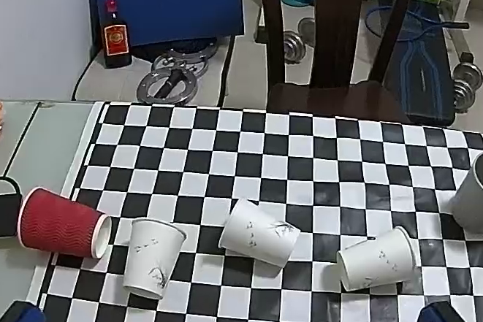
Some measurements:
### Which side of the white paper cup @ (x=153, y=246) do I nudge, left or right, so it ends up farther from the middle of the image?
right

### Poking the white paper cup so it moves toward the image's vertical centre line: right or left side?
left

